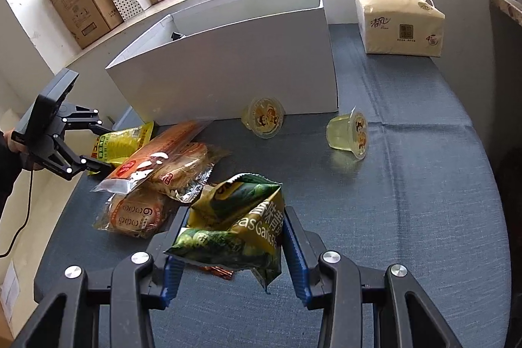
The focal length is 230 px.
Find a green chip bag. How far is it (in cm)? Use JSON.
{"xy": [245, 203], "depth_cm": 9.9}
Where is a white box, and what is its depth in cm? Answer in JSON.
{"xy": [260, 40], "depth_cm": 19.9}
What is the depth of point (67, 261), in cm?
23.2
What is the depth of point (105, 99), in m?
0.751
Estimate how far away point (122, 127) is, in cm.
39.8
